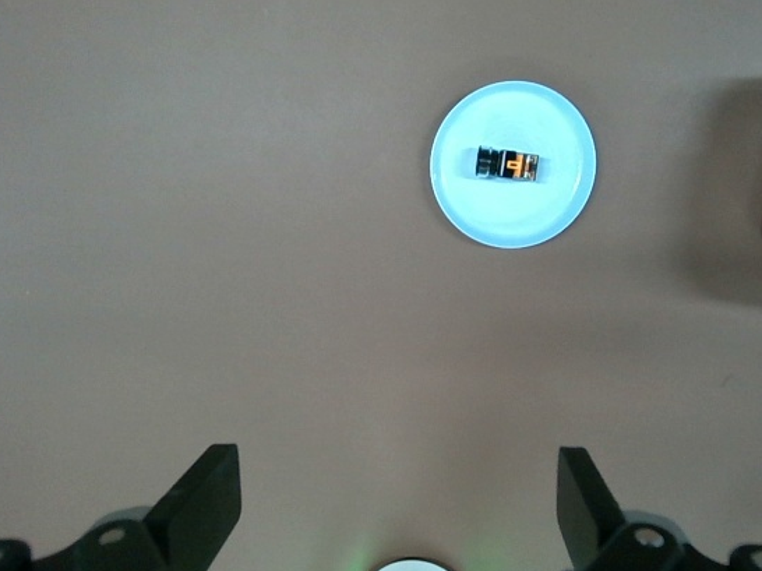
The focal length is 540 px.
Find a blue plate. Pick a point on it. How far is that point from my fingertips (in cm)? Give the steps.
Where the fingertips would meet: at (399, 477), depth: about 16.4 cm
Blue plate: at (522, 116), depth: about 60.9 cm
Ahead = object depth - fingertip depth = 60.9 - 16.4 = 44.5 cm
Right of the fingertips: about 11.1 cm
Down from the fingertips: about -23.8 cm
Straight-line distance = sqrt(ahead^2 + right^2 + down^2) = sqrt(44.5^2 + 11.1^2 + (-23.8)^2) = 51.7 cm
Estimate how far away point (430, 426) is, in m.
0.69
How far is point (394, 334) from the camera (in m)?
0.67
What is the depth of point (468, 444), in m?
0.69
